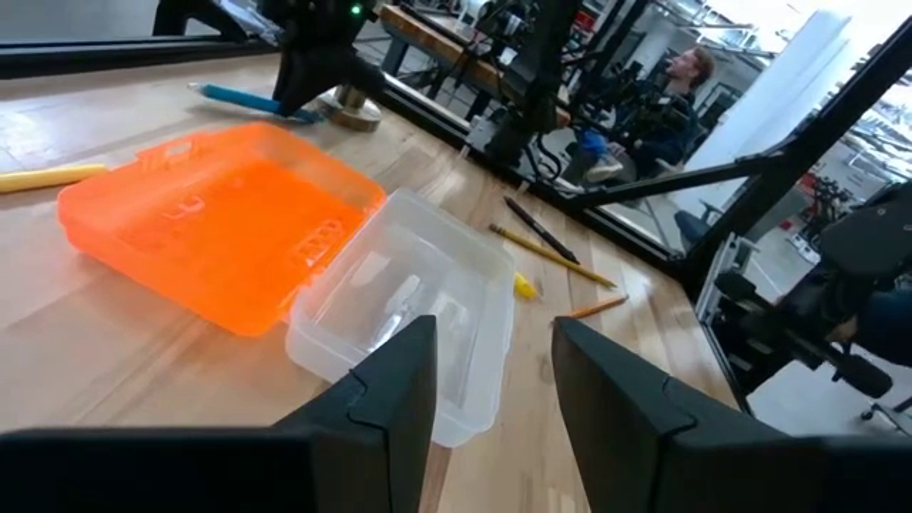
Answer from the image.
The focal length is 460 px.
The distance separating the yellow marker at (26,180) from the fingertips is 32.9 cm.
